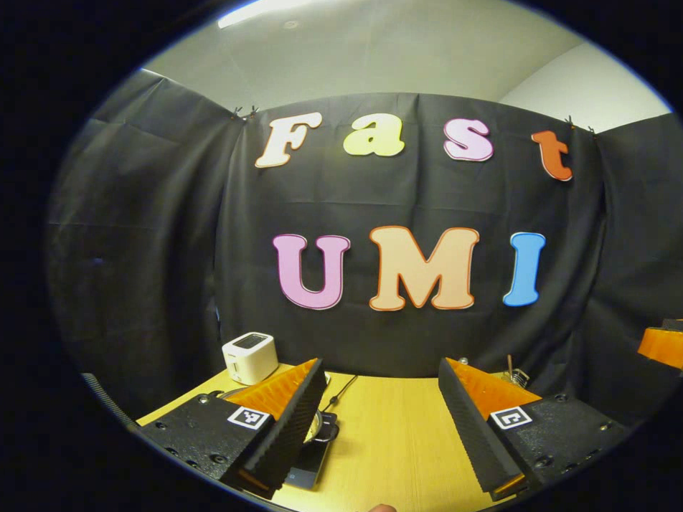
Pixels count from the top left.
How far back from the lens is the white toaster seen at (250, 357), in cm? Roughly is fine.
65 cm.
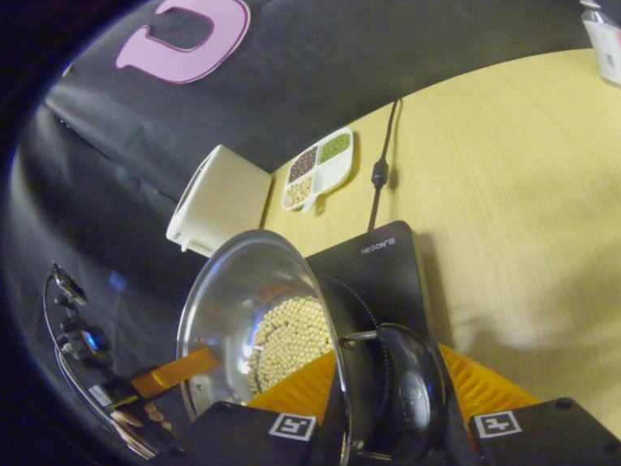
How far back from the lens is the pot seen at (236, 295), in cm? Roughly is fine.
29 cm.
